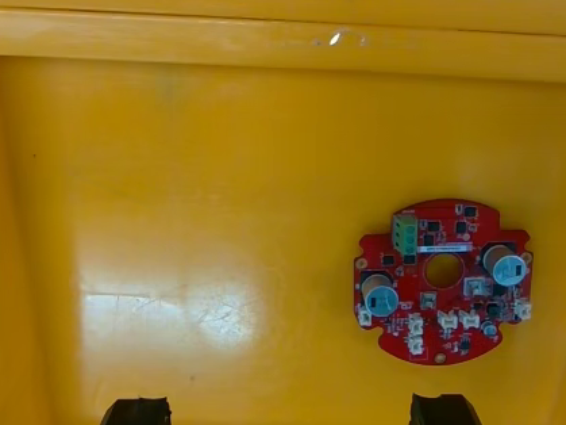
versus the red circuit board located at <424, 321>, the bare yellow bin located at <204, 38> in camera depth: closer
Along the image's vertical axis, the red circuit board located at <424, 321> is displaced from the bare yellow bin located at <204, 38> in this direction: down.
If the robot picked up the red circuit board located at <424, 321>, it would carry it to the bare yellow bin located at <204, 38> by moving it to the left in the frame.
